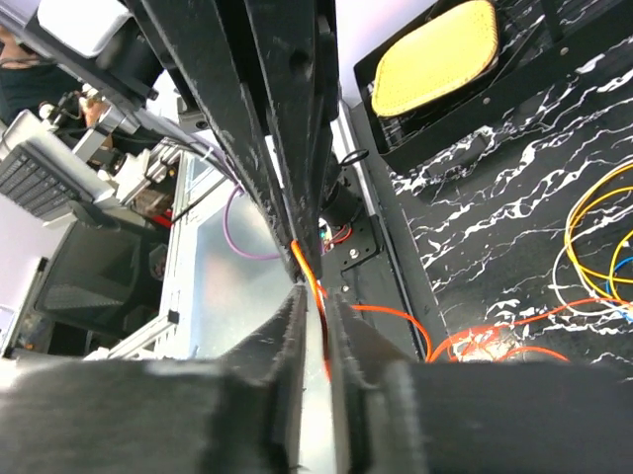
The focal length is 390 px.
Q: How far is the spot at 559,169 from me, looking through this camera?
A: 0.445 meters
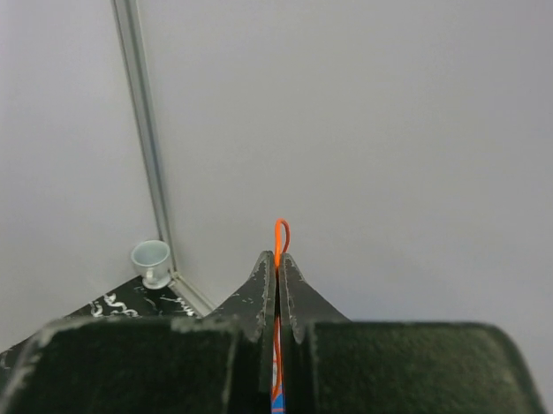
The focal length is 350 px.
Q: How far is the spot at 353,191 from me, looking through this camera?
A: 0.411 meters
